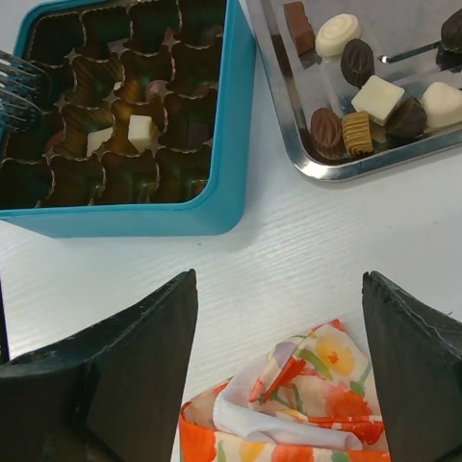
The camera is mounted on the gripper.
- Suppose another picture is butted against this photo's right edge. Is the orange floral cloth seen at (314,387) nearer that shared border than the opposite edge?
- Yes.
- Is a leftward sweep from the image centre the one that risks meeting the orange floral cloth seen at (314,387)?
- No.
